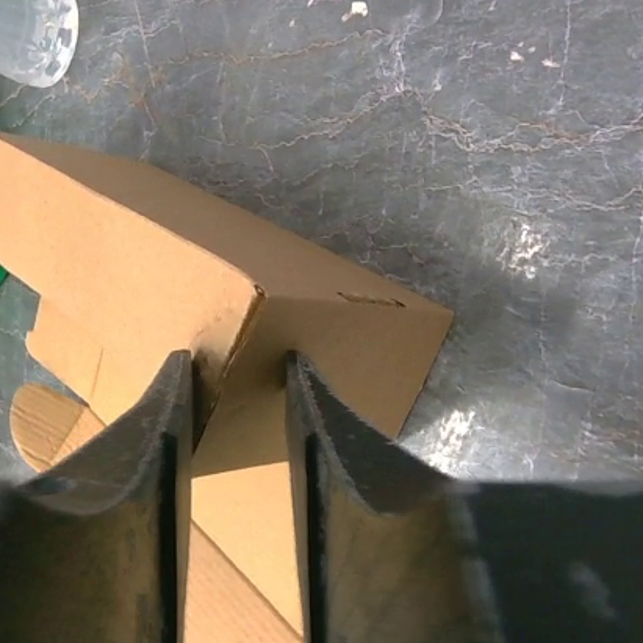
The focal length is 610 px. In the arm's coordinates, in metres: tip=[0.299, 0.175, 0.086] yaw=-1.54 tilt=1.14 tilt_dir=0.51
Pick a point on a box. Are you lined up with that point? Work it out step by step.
Box: pixel (147, 268)
Where the gripper would land if lowered straight down: (405, 354)
Error right in the image ≈ -0.019 m
Error up in the image ≈ 0.025 m
Image right, in the arm's axes = (cos(yaw), sin(yaw)) = (cos(-1.54), sin(-1.54)) = (0.031, -1.000)
Image up, in the arm's axes = (-sin(yaw), cos(yaw)) = (1.000, 0.031)
Move = error right · image right + error up · image up = -0.019 · (0.031, -1.000) + 0.025 · (1.000, 0.031) = (0.024, 0.020) m
Goal = tip + move = (0.299, 0.175) + (0.024, 0.020) = (0.323, 0.195) m
Distance to move = √(0.024² + 0.020²) = 0.031 m
Lined up (within 0.02 m)? 0.031 ≥ 0.02, so no
